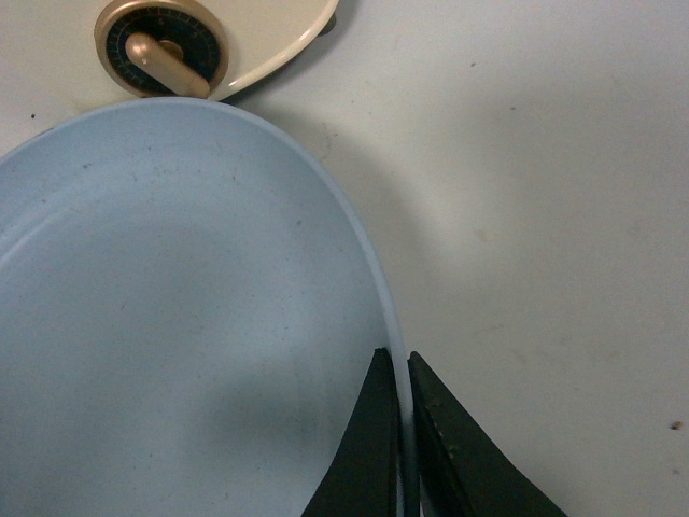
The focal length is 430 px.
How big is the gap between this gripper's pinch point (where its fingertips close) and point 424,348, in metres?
0.04

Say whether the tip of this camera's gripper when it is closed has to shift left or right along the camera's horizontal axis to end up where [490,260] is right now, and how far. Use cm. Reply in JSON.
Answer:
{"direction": "right", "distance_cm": 4.0}

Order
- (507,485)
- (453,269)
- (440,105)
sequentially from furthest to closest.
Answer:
1. (440,105)
2. (453,269)
3. (507,485)

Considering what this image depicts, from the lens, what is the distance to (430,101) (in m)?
0.17

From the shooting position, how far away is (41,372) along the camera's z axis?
15.2 centimetres

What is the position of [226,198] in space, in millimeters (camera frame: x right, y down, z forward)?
(-41, -22, 148)

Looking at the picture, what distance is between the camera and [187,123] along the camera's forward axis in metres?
0.15

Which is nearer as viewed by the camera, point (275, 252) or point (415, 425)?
point (415, 425)

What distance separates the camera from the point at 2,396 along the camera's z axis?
0.497ft

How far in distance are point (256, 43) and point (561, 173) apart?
0.12 m

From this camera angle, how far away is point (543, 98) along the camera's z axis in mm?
155

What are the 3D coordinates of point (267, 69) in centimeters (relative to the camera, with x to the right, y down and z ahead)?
(-3.0, -7.6, 16.6)

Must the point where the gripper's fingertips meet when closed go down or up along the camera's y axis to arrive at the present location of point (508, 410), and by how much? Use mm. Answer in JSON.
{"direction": "down", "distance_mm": 22}

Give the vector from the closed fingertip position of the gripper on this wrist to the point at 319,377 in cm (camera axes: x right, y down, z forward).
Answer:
(-1.5, 0.9, 1.7)

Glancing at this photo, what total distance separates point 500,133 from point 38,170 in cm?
17.4

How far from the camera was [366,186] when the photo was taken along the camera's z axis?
0.519 ft

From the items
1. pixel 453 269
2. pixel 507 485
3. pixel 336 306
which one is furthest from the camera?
pixel 453 269

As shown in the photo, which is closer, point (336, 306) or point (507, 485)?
point (507, 485)

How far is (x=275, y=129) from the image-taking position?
126mm

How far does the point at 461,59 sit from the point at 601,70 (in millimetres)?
50

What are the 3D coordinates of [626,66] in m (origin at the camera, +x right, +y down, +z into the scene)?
(0.100, -0.070, 0.151)

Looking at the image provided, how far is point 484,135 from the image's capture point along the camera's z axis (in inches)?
6.13

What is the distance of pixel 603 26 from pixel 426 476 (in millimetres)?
173

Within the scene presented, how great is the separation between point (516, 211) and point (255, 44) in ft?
0.36

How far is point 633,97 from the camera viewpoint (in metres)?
0.15

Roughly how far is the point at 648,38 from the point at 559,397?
0.430ft
